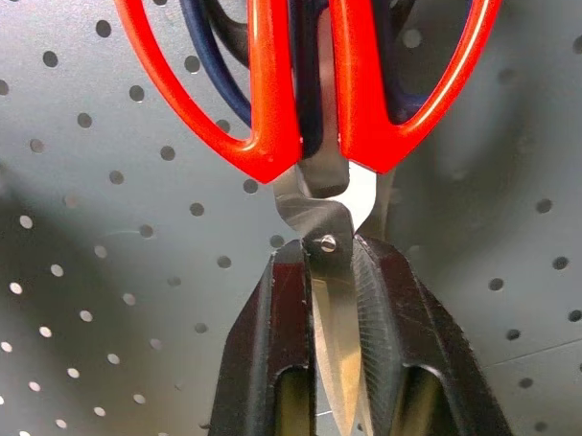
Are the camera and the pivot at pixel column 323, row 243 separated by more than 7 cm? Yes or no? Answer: yes
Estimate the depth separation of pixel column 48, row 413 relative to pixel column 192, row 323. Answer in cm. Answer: 2.8 cm
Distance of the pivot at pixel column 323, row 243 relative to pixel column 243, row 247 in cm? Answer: 6.6 cm
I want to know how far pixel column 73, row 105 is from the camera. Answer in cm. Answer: 14.2 cm
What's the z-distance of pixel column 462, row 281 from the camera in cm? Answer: 15.9 cm
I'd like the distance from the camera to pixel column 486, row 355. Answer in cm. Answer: 17.7 cm
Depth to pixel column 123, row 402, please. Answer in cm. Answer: 19.7 cm
